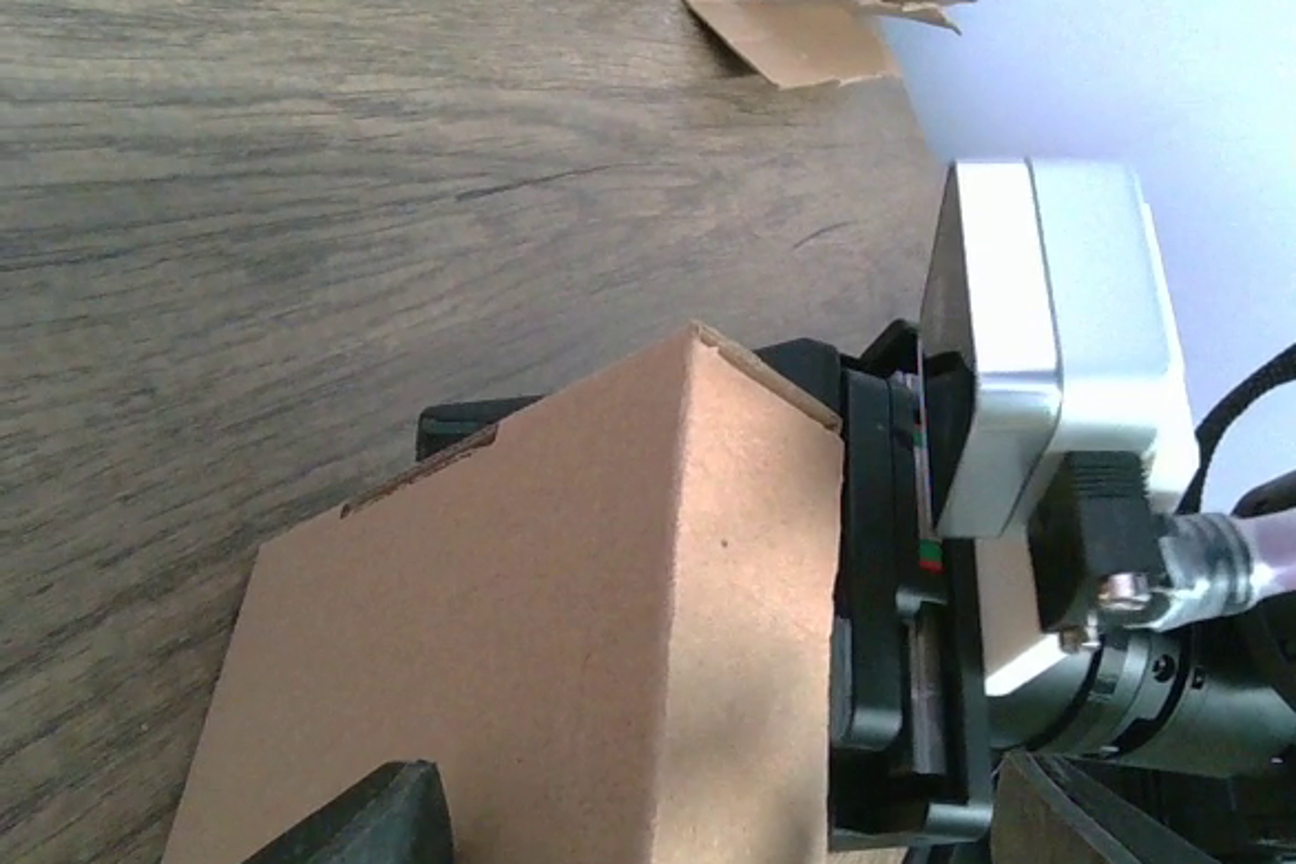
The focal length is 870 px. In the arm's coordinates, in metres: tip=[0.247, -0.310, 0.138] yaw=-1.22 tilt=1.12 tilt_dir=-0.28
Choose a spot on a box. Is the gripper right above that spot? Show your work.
Box: pixel (578, 613)
Going straight down, the gripper lands at: (224, 825)
Gap right in the image ≈ -0.013 m, ignoring height (the point only appears right of the landing spot because of the viewpoint)
Gap up in the image ≈ 0.021 m
Image right, in the arm's axes = (cos(yaw), sin(yaw)) = (cos(-1.22), sin(-1.22)) = (0.344, -0.939)
Image up, in the arm's axes = (-sin(yaw), cos(yaw)) = (0.939, 0.344)
Move = gap right × image right + gap up × image up = -0.013 × (0.344, -0.939) + 0.021 × (0.939, 0.344) = (0.015, 0.019) m
Target = tip + move = (0.247, -0.310) + (0.015, 0.019) = (0.262, -0.291) m
Distance to move = √(0.015² + 0.019²) = 0.024 m
Lined up (within 0.02 m)? 0.024 ≥ 0.02, so no
